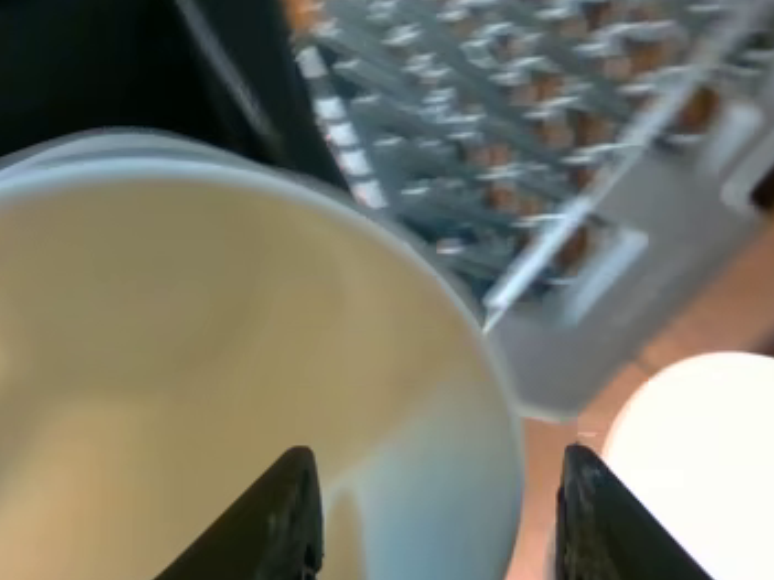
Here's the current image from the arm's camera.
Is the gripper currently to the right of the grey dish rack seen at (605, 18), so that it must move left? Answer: no
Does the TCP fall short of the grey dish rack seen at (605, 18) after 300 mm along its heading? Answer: yes
